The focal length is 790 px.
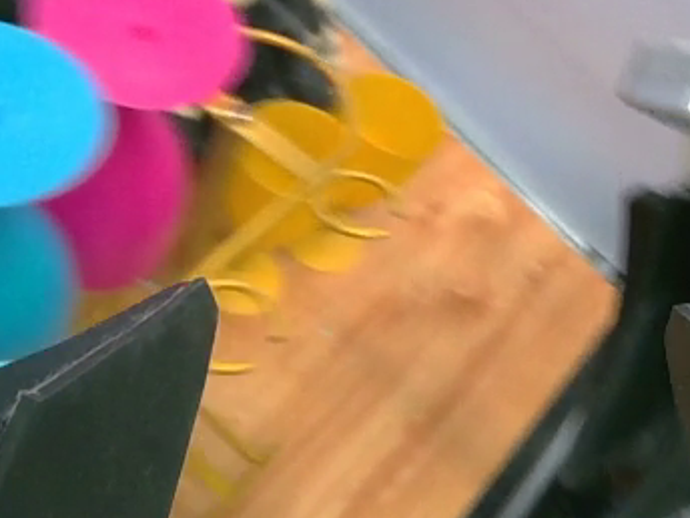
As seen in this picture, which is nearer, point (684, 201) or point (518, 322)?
point (684, 201)

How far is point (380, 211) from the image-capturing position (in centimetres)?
74.8

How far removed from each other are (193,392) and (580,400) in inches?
24.73

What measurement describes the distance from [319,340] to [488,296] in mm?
182

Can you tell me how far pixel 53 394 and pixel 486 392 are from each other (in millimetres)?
613

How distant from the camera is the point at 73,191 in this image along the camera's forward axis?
356 millimetres

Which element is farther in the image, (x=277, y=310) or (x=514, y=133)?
(x=514, y=133)

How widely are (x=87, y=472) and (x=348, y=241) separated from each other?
607 millimetres

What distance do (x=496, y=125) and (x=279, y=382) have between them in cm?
44.2

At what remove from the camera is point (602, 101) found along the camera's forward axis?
0.80 meters

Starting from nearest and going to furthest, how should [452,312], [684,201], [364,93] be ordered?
[684,201] → [364,93] → [452,312]

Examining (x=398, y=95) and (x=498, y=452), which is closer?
(x=398, y=95)

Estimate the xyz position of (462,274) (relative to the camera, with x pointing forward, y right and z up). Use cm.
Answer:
(74.3, 11.3, -1.4)

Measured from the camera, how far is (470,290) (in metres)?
0.74

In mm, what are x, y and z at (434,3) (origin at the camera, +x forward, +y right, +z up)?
(872, 102, 291)

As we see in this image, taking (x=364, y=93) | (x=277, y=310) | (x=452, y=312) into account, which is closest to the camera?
(x=364, y=93)

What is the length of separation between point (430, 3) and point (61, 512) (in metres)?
0.85

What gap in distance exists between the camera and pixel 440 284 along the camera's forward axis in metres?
0.73

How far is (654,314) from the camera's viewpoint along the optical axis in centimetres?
30.0

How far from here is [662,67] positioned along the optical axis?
26.3 centimetres

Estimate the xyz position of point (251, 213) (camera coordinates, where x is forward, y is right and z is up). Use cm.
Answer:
(53.5, -6.1, 3.1)

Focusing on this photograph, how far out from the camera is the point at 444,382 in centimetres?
67.2

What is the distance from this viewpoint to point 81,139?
10.35 inches
